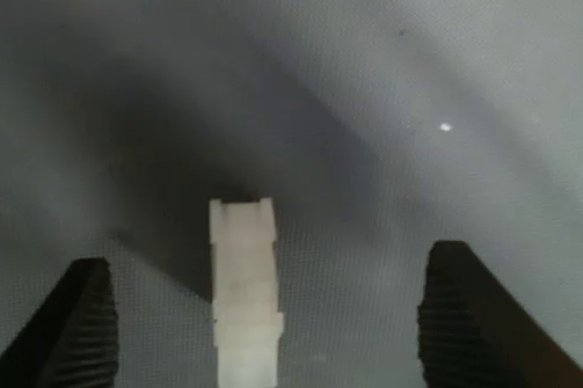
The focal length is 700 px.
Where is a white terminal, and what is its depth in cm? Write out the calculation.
Location: (248, 291)
Edges: (212, 294), (277, 292)
Size in the image = sqrt((277 - 212)^2 + (294 - 292)^2) = 65 px
True size: about 1.0 cm
Depth = focal length * true size / size in the image = 700 * 1.0 / 65 = 10.8 cm
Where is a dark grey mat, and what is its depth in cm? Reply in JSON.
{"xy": [221, 6], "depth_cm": 11.4}
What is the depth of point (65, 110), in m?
0.121
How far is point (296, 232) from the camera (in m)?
0.129
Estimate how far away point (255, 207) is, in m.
0.122
